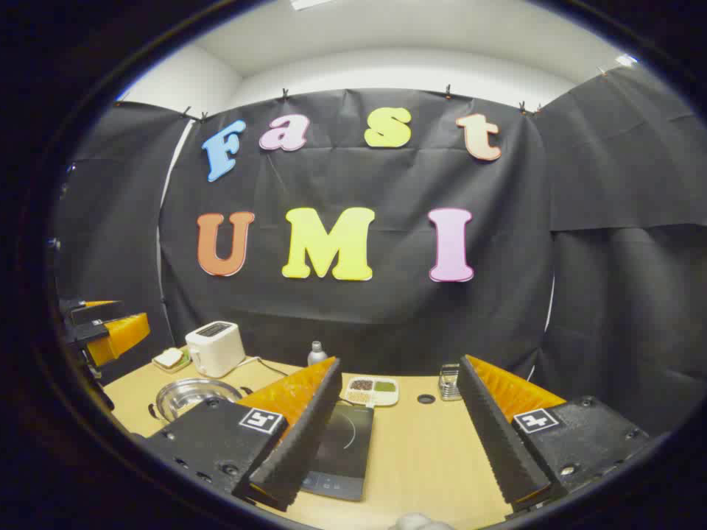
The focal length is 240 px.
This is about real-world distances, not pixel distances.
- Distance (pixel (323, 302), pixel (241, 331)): 43.0 centimeters
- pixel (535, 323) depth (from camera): 71.1 centimeters
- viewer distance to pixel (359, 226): 89.4 centimeters
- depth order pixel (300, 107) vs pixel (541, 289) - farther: Pixel (300, 107)
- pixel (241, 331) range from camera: 93.4 centimeters
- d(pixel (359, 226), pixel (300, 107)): 85.8 centimeters
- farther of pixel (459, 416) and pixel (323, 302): Pixel (323, 302)
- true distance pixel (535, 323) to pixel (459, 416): 54.8 centimeters
